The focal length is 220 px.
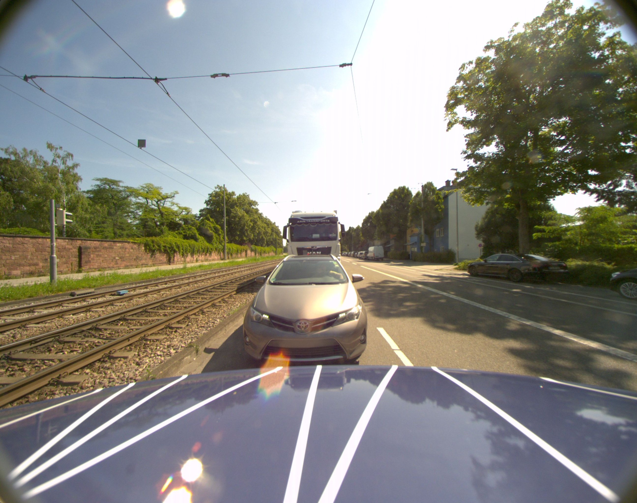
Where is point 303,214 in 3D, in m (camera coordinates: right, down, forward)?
(-0.80, -1.91, 10.82)

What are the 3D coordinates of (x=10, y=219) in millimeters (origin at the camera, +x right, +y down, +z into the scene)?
(-36821, -4094, 26601)

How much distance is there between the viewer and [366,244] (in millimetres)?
74953

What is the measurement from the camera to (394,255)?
41748mm

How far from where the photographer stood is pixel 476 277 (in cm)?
1384

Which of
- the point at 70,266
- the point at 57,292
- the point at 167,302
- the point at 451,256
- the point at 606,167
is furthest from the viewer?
the point at 451,256

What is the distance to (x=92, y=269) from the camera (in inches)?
558

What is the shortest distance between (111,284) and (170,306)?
16.1 feet

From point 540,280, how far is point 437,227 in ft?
84.7

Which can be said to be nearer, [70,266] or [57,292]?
[57,292]

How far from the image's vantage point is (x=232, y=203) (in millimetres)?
50868

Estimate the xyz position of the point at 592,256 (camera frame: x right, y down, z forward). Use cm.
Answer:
(1629, 13, 1337)

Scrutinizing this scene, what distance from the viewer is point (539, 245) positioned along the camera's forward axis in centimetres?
1779

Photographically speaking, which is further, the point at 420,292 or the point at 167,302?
the point at 420,292

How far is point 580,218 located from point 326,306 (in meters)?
21.1

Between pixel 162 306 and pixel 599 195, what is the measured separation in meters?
36.7

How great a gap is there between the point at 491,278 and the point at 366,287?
934 centimetres

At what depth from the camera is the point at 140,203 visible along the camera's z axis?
123ft

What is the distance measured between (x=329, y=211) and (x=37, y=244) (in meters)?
15.1

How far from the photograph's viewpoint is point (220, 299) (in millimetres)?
7275

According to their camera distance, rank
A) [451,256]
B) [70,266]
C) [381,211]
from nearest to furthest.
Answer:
[70,266]
[451,256]
[381,211]

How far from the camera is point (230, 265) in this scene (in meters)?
22.3
